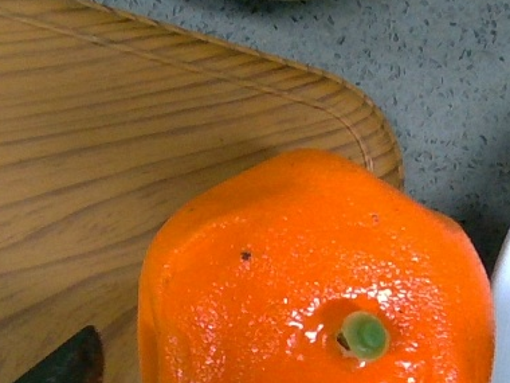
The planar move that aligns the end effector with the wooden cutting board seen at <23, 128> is 7.3 cm to the left and 2.4 cm up.
